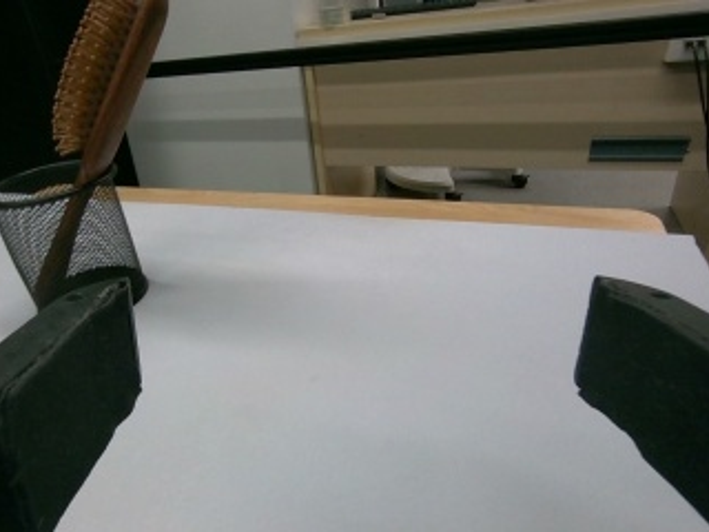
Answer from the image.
Looking at the surface at (550,380) and the surface at (539,111), what sits nearer the lens is the surface at (550,380).
Comparing the surface at (360,185) and the surface at (601,138), the smaller distance from the camera belongs to the surface at (601,138).
The scene depth at the surface at (60,242) is 29.9 cm.
The range from the camera to the surface at (273,229) is 45.2 cm.
The surface at (699,89) appears at a camera distance of 119.0 cm.
